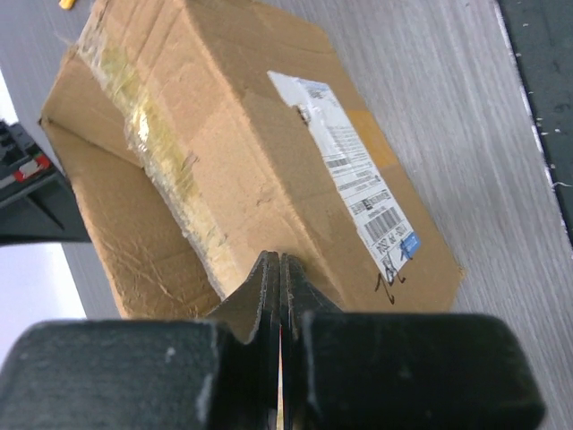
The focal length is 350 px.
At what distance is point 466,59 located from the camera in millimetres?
245

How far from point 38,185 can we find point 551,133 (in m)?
0.327

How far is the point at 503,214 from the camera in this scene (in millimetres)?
252

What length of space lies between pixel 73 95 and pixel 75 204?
0.240ft

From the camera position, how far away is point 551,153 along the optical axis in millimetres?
230

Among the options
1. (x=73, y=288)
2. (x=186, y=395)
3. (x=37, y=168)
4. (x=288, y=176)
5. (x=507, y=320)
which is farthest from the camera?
(x=73, y=288)

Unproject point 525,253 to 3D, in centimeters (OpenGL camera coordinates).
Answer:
(17.1, -2.7, -25.0)

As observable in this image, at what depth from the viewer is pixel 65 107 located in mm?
227

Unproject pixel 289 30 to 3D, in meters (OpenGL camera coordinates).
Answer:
(0.002, 0.128, -0.239)

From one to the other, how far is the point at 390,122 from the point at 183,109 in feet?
0.582

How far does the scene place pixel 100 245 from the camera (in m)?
0.230

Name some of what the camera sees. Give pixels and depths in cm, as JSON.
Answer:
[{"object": "box", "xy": [269, 179], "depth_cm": 14.6}]

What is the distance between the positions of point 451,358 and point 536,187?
10.28 inches

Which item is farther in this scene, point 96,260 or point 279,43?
point 96,260

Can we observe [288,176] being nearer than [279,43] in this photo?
Yes

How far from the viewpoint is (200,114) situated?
0.159 meters

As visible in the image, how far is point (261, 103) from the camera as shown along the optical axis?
161 millimetres

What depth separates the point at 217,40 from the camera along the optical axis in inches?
6.26
